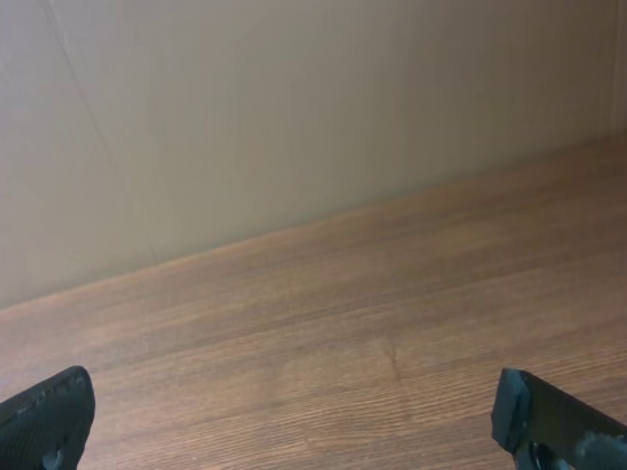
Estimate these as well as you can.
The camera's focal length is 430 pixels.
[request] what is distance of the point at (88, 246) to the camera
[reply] 624mm
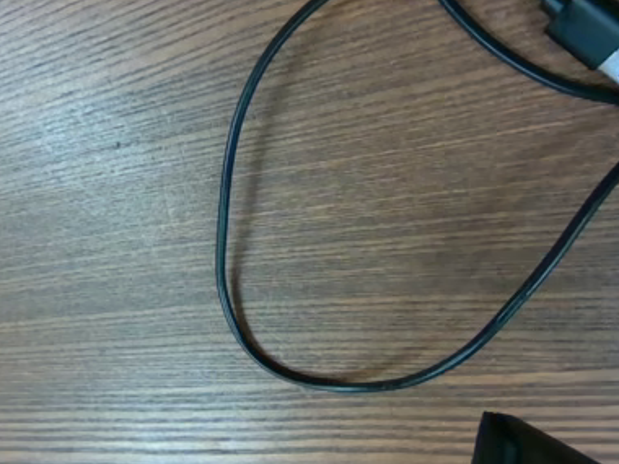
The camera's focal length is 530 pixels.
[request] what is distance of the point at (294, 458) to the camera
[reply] 206mm
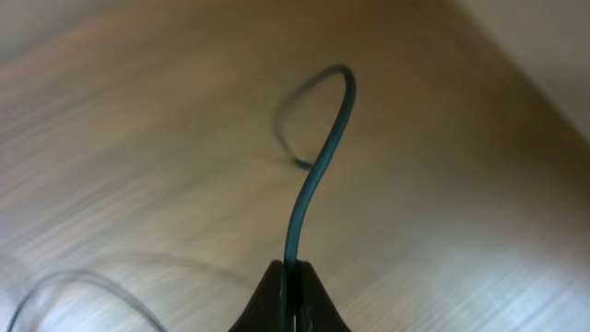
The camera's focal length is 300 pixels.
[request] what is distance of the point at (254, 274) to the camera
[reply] 340mm
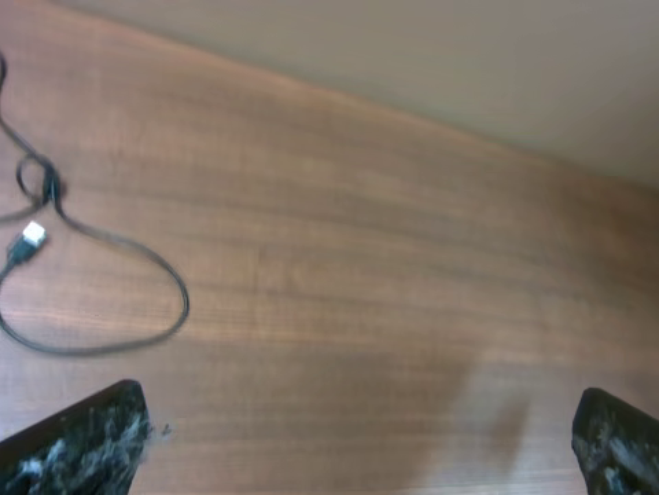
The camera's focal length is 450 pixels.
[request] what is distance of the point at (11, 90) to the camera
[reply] 455mm
